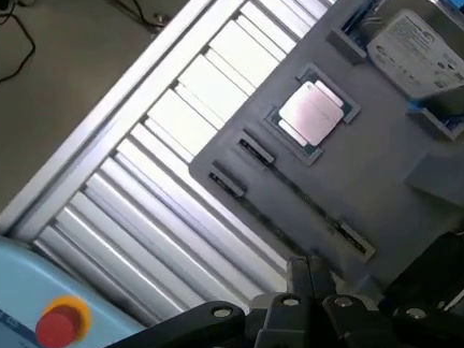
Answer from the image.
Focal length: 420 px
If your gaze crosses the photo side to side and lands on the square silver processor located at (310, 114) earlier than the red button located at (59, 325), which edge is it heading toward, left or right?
Left.
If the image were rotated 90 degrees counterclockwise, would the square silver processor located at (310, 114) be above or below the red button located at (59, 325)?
Above.
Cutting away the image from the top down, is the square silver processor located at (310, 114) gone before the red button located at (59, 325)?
Yes.
